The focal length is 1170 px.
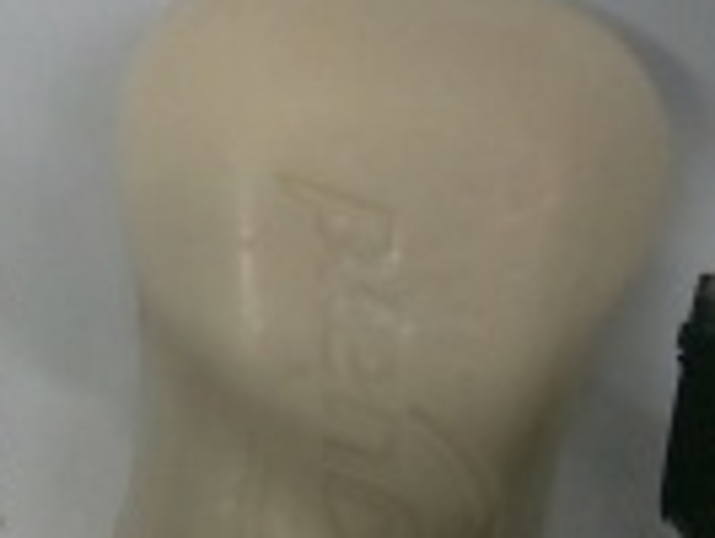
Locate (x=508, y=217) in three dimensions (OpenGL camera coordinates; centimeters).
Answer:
(1.2, 0.4, -10.1)

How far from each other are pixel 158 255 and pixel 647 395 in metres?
0.061

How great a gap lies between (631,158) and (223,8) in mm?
39

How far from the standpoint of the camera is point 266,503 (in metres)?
0.102

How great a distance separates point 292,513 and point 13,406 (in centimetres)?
4.4

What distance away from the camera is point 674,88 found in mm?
134

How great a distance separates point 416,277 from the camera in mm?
100

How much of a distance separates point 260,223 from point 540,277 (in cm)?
2.4

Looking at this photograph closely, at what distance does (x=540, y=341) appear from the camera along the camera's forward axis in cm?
10.3

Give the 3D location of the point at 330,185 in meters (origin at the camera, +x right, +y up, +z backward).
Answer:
(-0.003, 0.007, -0.099)

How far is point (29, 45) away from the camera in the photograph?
0.127 metres

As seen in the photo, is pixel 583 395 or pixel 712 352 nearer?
pixel 712 352

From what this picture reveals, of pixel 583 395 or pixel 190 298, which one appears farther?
pixel 583 395

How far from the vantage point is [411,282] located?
0.100m

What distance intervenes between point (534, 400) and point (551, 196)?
0.018m

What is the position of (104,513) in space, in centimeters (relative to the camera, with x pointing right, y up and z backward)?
(-2.9, -2.8, -13.2)

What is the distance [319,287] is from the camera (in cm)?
10.0

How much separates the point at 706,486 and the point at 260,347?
38mm

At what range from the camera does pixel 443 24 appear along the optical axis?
0.343ft

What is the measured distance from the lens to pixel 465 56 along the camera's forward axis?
0.337 feet
